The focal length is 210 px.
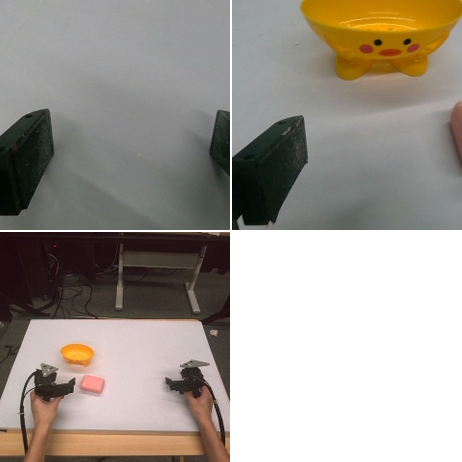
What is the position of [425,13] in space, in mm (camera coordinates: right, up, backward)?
(71, 93, -182)

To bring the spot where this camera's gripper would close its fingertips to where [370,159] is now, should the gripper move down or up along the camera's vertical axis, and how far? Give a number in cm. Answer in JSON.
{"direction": "down", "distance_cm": 2.4}

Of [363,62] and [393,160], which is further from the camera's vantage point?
[363,62]

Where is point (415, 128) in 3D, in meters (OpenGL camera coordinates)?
(0.054, -0.011, -0.159)

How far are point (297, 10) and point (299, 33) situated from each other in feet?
0.154

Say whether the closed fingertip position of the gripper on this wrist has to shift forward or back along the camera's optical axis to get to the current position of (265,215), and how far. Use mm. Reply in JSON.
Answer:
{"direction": "back", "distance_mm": 44}

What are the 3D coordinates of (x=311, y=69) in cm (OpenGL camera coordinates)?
(-3.2, 4.3, -20.1)

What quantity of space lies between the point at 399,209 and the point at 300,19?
0.738 feet

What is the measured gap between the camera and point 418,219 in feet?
0.405

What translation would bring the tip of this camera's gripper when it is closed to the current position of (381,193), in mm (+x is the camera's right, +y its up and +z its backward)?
(-1, -44, -23)

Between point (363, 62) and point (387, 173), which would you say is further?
point (363, 62)

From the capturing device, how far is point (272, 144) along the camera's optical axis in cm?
7.2

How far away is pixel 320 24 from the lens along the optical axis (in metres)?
0.146

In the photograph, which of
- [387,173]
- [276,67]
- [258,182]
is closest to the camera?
[258,182]

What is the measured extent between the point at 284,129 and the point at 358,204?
3.10 inches

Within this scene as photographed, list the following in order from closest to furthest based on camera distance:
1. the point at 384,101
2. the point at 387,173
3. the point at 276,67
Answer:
the point at 387,173, the point at 384,101, the point at 276,67

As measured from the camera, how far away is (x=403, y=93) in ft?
0.589

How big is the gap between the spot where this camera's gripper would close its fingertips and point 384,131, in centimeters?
4.9

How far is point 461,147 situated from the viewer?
136mm

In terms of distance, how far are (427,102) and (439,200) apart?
0.081 m

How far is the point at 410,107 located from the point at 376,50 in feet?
0.184

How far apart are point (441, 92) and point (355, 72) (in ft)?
0.261

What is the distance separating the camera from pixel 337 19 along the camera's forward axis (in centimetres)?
18.5

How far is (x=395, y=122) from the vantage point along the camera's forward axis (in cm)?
16.4

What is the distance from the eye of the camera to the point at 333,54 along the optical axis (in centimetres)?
21.2

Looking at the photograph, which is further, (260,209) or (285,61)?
(285,61)

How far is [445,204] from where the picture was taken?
0.127 meters
